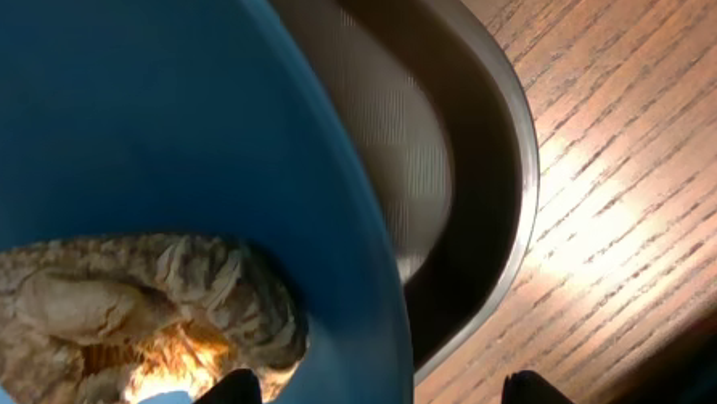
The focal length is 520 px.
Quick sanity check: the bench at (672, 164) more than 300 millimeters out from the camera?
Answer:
No.
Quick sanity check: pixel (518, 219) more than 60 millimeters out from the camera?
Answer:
Yes.
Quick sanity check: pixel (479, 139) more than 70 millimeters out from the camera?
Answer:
Yes.
